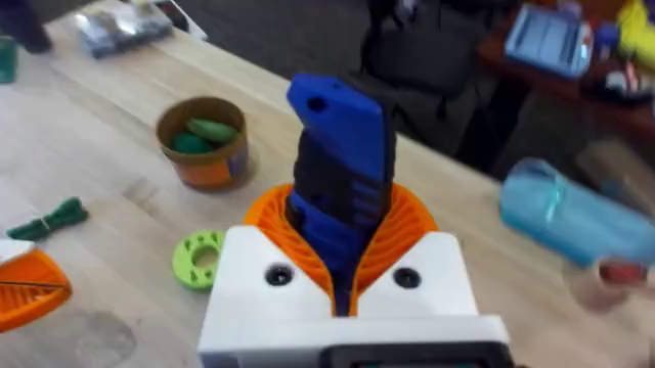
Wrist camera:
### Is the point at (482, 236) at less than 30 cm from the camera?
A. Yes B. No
B

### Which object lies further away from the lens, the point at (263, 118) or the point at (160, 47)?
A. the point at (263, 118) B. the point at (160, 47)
B

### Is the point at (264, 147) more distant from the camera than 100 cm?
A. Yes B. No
B

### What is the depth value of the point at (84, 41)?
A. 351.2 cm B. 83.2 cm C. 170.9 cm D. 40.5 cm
B

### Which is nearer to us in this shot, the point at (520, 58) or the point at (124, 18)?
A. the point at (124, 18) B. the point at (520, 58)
A

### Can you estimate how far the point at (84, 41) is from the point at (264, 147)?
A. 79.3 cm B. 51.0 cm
B

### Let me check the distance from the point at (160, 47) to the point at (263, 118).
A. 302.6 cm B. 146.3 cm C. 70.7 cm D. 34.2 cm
D

